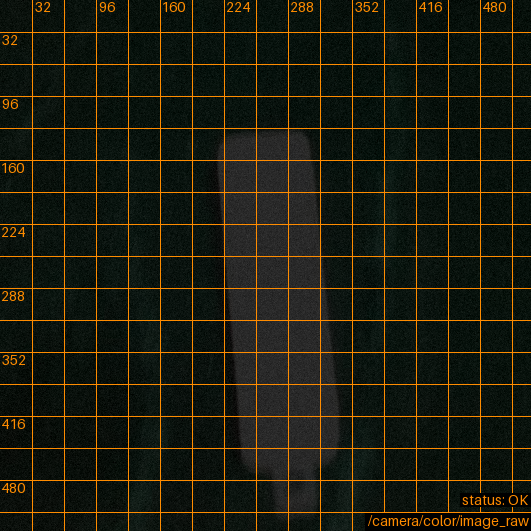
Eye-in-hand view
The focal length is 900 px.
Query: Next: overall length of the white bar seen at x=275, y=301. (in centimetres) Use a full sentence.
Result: Measured along its longest side, the white bar seen at x=275, y=301 is about 15.0 centimetres.
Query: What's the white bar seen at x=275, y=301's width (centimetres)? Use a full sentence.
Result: Width-wise, the white bar seen at x=275, y=301 comes in at 3.9 centimetres.
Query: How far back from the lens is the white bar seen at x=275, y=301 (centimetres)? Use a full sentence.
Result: The estimated depth of the white bar seen at x=275, y=301 from the camera is 35.2 centimetres.
